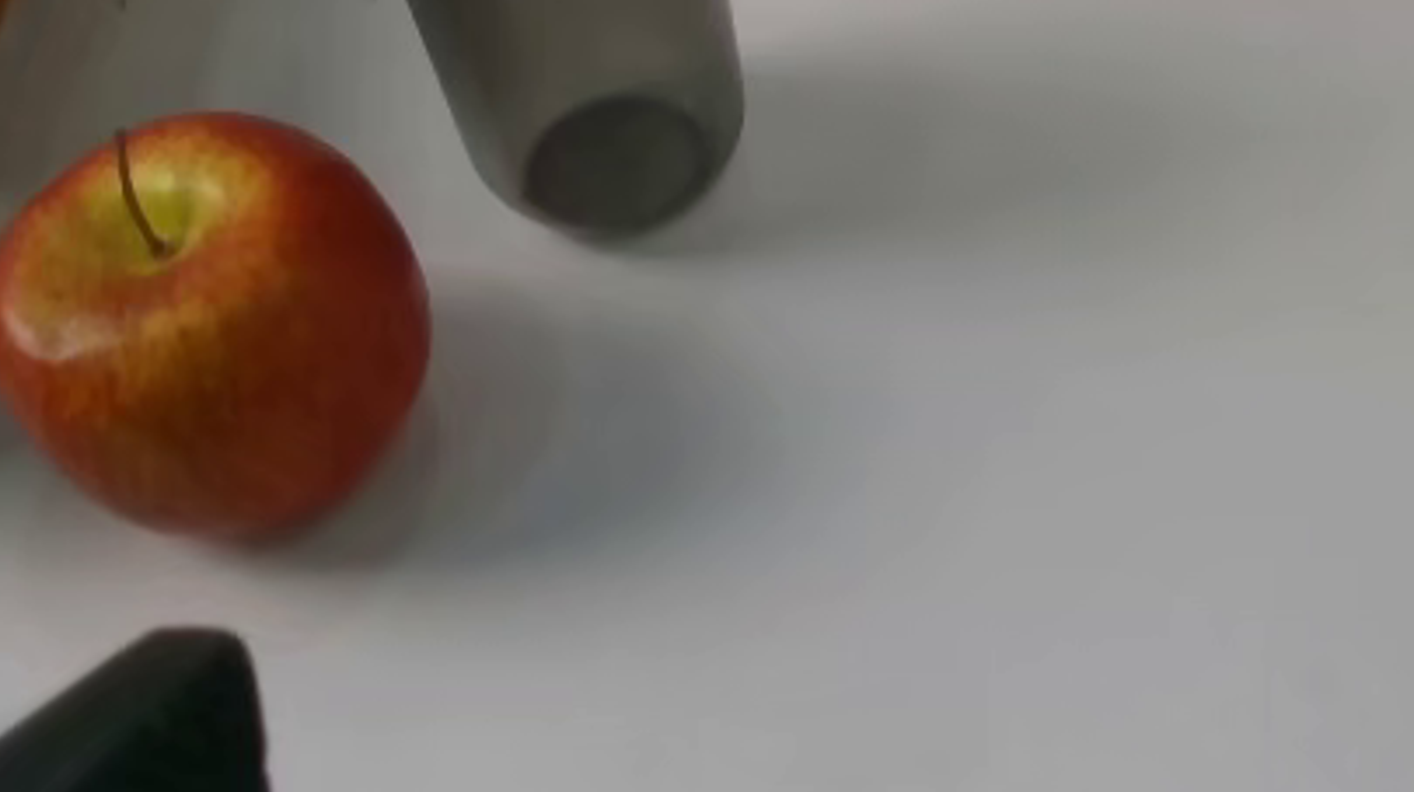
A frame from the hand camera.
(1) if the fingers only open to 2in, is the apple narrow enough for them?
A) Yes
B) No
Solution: B
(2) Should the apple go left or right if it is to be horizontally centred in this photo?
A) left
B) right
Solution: B
